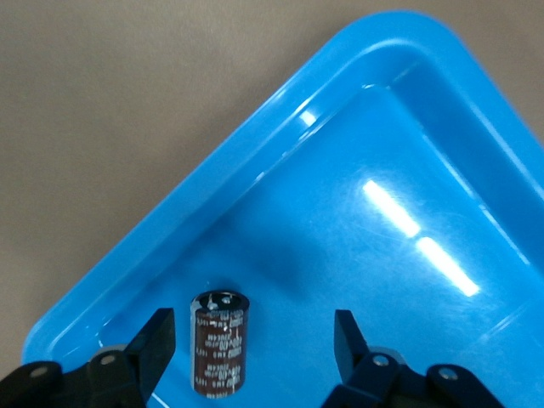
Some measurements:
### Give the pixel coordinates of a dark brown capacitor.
(219, 342)

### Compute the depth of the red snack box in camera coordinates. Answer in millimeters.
I'd need a view that shows the red snack box, and this one doesn't.

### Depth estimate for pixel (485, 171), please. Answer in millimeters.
156 millimetres.

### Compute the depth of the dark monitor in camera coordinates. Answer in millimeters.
This image doesn't seem to have a dark monitor in it.

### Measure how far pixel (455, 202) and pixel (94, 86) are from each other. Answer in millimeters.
195 millimetres.

